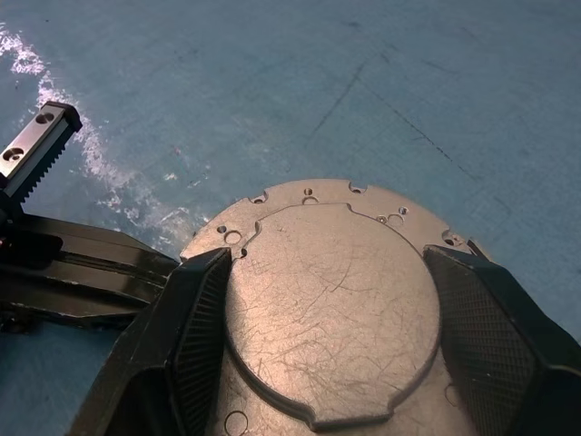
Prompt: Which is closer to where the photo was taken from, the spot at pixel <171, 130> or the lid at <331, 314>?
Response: lid at <331, 314>

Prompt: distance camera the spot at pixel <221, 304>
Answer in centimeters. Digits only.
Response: 8.9

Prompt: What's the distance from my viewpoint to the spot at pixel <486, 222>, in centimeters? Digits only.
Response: 15.4

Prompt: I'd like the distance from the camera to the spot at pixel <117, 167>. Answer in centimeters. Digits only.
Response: 19.7

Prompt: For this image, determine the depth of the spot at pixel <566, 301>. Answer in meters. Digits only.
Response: 0.133

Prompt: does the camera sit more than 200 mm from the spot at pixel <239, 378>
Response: No.

